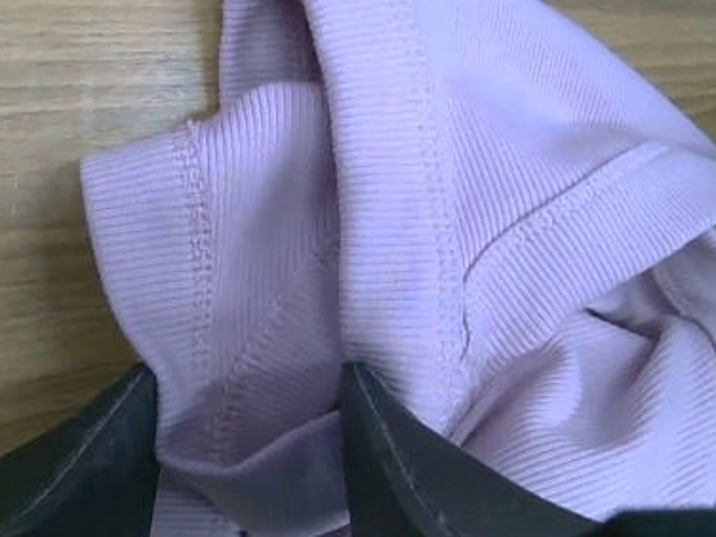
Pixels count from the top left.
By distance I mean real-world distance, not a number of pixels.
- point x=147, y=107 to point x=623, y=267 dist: 10.7cm
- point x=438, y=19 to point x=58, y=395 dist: 11.2cm
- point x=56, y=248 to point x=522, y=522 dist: 11.3cm
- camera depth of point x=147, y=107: 15.8cm
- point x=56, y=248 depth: 15.0cm
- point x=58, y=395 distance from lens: 15.2cm
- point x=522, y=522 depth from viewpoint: 7.4cm
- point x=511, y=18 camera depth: 17.2cm
